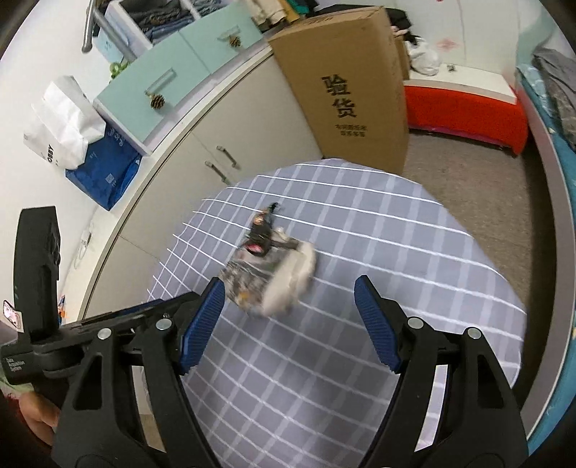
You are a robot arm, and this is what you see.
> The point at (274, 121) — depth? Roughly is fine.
about 0.88 metres
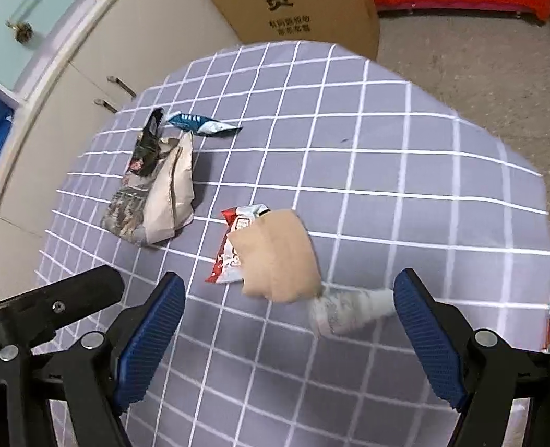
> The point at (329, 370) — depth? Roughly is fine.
about 0.19 metres
